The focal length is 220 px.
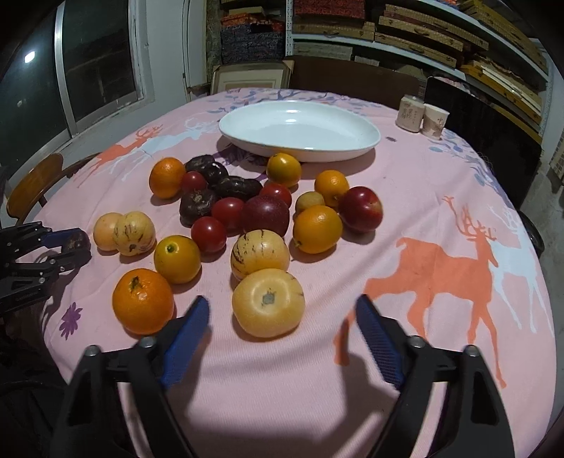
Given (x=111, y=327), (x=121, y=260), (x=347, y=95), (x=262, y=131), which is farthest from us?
(x=347, y=95)

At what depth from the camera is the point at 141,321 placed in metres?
0.10

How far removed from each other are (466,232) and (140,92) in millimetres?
1726

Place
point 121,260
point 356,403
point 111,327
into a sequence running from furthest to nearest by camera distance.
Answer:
1. point 121,260
2. point 111,327
3. point 356,403

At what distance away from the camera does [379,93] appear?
102.9cm

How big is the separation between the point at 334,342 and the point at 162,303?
0.11 meters

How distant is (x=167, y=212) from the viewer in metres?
0.21

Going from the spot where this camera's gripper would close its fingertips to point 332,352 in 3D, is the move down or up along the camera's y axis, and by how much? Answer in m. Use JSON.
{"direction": "down", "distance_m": 0.033}

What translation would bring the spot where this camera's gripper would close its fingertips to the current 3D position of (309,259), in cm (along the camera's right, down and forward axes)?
(1.9, -2.1, 4.2)

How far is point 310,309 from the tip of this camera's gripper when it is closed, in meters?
0.02

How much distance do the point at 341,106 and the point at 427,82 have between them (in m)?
0.90

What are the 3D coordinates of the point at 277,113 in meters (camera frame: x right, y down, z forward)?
(-0.012, -0.257, 0.386)

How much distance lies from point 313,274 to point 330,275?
13 millimetres

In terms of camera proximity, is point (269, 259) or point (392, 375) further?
point (269, 259)

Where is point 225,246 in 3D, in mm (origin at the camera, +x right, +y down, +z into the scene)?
(-50, 5, 180)

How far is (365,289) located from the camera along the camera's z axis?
5.81 inches

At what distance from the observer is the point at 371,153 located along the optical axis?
0.31 meters

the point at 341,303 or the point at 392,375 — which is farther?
the point at 341,303

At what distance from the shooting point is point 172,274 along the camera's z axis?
0.14 metres

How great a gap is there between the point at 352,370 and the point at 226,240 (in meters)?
0.13

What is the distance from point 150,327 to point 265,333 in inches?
2.87

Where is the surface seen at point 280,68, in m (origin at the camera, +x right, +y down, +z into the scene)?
(-0.024, -1.154, 1.118)

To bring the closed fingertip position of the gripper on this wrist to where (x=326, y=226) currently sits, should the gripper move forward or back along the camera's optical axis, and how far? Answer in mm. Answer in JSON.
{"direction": "forward", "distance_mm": 30}

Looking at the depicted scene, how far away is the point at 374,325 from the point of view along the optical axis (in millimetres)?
86

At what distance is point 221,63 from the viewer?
130.3 centimetres

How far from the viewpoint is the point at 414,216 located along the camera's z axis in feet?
0.66

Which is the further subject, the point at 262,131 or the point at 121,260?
the point at 262,131
